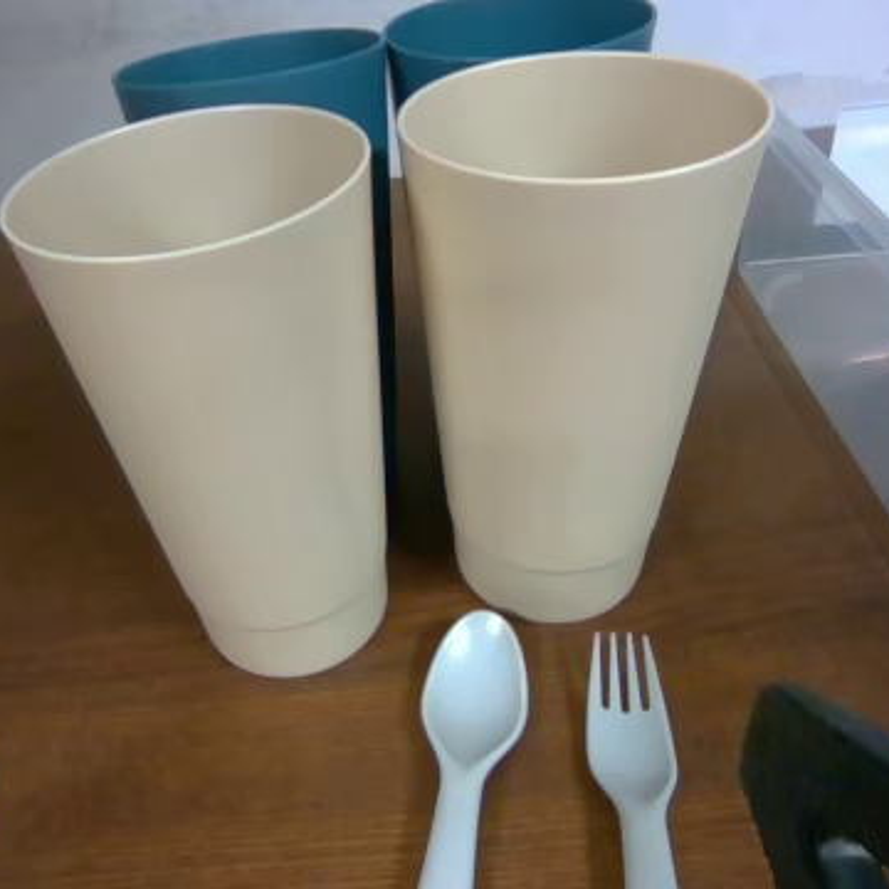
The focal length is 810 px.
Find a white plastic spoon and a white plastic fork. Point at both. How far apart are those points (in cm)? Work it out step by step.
White plastic spoon: at (475, 690), depth ≈ 25.7 cm
White plastic fork: at (628, 724), depth ≈ 24.6 cm
Gap across the image ≈ 4.6 cm
Depth gap = 25.7 − 24.6 = 1.1 cm
Straight-line distance = √(gap across the image² + depth gap²) = √(4.6² + 1.1²) = 4.7 cm
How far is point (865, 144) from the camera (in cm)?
39.6
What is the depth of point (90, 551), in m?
0.336
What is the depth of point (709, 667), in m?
0.264
